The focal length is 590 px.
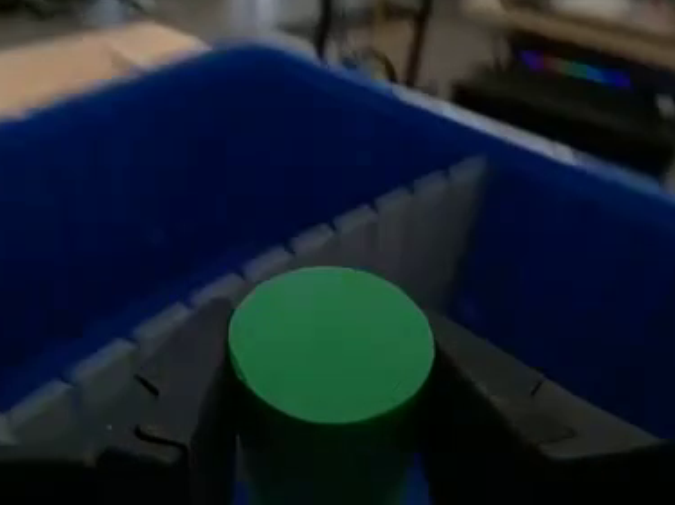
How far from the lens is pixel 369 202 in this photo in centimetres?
46.3

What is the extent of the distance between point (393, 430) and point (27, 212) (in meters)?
0.39

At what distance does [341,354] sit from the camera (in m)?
0.09

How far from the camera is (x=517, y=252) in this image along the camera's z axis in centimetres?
42.0

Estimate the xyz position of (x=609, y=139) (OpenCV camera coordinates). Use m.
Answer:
(0.727, -0.309, 1.669)

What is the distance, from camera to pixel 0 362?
0.42 m

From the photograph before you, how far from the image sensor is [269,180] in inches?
20.69

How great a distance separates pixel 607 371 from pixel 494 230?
11.6 cm

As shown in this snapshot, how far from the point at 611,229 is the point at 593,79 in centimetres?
185.9

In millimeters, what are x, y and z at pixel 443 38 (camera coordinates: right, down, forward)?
(604, -1244, 3436)

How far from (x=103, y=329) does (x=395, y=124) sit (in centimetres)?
30.1

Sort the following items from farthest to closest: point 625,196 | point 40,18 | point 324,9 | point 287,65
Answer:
1. point 40,18
2. point 324,9
3. point 287,65
4. point 625,196

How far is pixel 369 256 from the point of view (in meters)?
0.36

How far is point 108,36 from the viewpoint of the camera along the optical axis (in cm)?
123.3

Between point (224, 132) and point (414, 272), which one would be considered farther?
point (224, 132)

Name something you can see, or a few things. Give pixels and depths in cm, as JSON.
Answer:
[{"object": "green cylinder", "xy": [330, 378], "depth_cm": 8.5}]

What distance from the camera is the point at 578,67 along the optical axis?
2.05 meters

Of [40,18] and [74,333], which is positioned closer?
[74,333]
